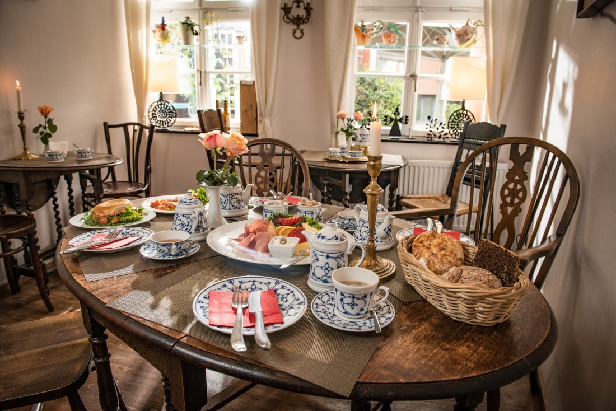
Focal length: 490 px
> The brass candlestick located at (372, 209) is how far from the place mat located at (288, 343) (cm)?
33.2
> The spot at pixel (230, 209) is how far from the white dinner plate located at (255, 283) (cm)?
50.2
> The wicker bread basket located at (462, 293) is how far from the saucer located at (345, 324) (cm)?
19.8
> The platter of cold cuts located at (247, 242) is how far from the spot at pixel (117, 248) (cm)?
29.3
